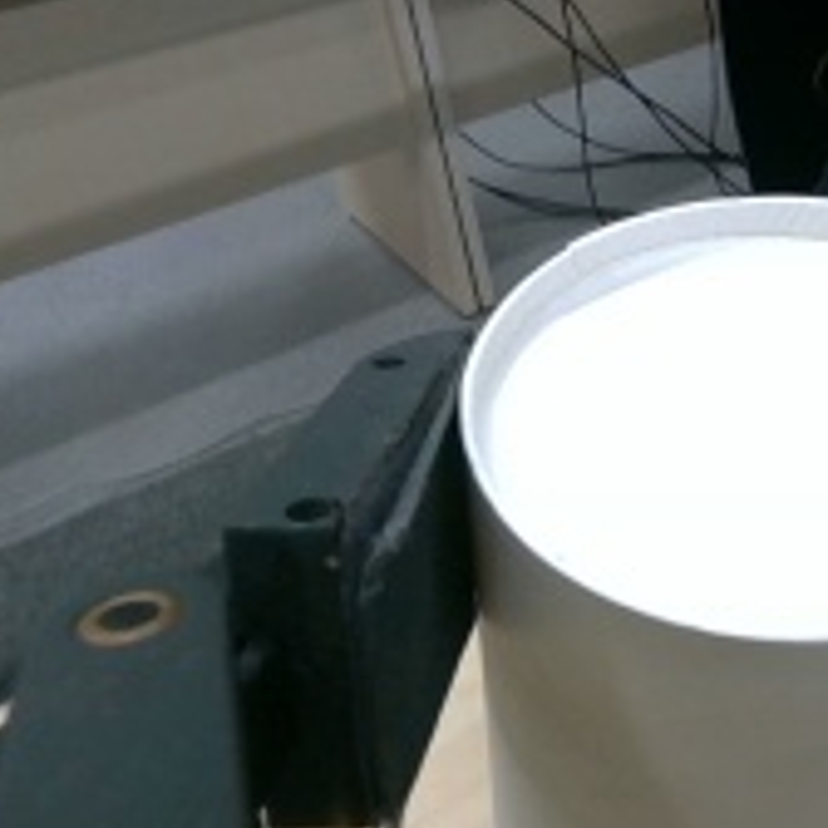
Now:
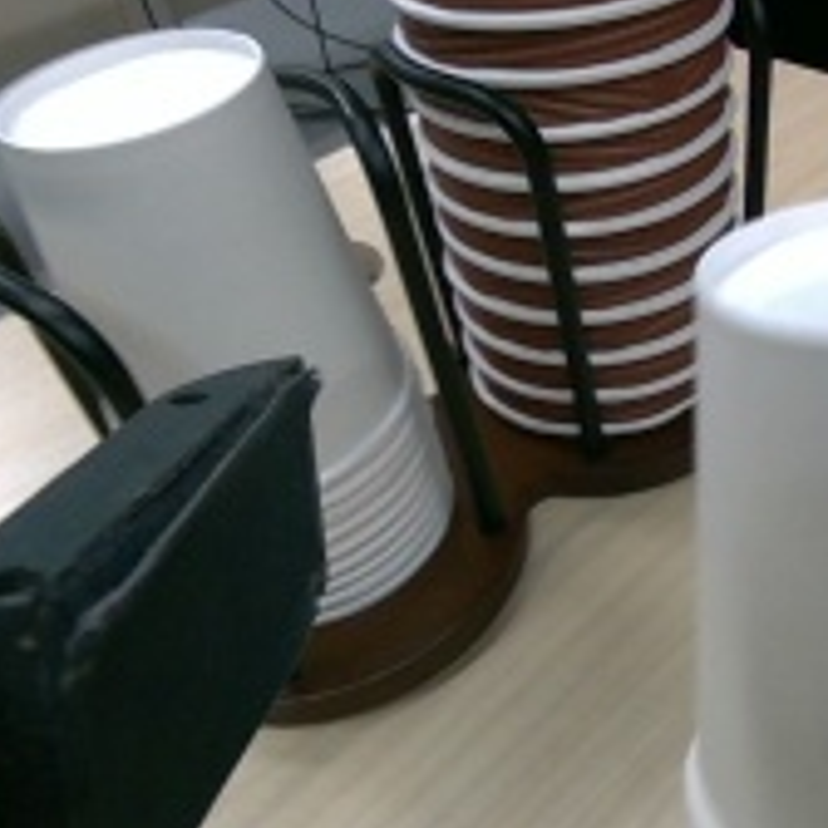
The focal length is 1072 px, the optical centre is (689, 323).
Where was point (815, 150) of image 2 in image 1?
out of view
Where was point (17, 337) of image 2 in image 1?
hidden
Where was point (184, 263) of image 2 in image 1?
hidden
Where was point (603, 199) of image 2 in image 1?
out of view
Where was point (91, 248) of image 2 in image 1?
hidden
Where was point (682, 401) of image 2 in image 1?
out of view
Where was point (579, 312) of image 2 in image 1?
out of view
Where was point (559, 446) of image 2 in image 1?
out of view
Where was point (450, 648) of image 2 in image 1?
out of view
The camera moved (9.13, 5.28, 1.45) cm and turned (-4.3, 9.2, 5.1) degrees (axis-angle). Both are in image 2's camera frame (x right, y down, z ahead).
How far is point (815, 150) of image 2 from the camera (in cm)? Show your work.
Match in image 1: out of view, so can't triangulate
Depth by eye ~ 46.1 cm
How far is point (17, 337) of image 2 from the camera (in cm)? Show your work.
Match in image 1: hidden, so can't triangulate
Depth by eye ~ 40.4 cm
